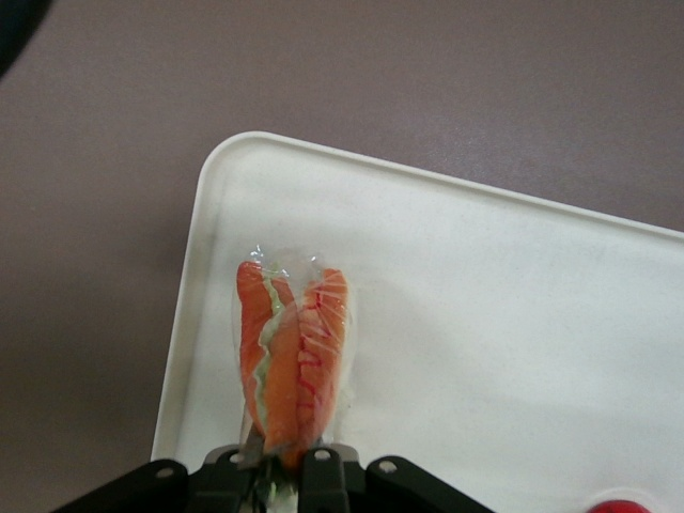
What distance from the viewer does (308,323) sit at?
170 millimetres

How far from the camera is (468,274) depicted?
241 millimetres

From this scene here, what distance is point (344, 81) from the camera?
23.3 centimetres

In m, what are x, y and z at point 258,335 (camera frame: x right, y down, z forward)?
(-0.036, 0.030, 0.171)

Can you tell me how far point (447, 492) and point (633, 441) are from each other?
0.22 metres

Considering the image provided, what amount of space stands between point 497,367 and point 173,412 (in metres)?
0.20

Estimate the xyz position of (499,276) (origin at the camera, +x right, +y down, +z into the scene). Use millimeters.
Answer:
(90, 8, 240)

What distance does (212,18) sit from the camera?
23.3cm

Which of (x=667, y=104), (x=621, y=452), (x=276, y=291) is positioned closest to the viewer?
(x=276, y=291)

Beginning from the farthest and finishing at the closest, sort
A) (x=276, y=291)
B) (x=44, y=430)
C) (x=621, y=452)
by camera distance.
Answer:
(x=44, y=430)
(x=621, y=452)
(x=276, y=291)

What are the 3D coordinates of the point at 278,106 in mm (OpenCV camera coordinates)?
(-38, -89, 238)

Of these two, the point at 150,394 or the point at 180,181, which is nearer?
the point at 180,181

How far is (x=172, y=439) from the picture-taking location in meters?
0.27

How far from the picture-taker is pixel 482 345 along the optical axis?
0.806 ft

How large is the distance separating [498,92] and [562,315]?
5.22 inches

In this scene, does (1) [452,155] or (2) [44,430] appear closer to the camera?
(1) [452,155]

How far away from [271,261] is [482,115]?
0.479 feet

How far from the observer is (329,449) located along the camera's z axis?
4.76 inches

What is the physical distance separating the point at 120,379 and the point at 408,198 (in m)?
0.22

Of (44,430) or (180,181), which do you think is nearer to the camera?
(180,181)

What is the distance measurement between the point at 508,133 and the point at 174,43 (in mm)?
197

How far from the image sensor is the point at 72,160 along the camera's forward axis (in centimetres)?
25.0

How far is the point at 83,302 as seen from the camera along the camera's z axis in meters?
0.26
